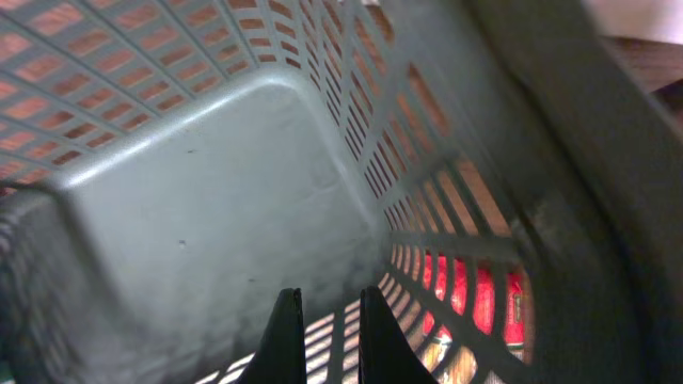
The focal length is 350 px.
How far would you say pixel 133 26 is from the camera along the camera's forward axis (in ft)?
0.741

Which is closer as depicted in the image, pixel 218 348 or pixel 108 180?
pixel 218 348

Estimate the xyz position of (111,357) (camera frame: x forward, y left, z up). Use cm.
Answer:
(32.0, 21.2, -15.6)

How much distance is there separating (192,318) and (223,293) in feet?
0.121

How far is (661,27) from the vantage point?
1.056 feet

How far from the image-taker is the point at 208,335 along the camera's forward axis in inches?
12.52

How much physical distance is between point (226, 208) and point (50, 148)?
158 millimetres

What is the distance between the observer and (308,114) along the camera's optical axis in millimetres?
330

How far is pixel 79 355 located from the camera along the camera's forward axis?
1.052 ft

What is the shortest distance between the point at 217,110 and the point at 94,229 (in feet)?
0.549

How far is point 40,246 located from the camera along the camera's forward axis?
335 mm

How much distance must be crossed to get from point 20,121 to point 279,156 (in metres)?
0.198

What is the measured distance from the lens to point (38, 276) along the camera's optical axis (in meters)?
0.331

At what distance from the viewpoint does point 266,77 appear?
333mm

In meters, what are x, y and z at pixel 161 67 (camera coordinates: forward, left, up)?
(0.274, 0.141, 0.098)

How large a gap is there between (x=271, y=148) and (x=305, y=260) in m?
0.110

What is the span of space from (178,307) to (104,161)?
0.163m

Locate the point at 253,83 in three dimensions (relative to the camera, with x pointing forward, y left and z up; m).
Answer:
(0.335, 0.082, 0.103)

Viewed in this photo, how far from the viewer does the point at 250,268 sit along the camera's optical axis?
12.65 inches
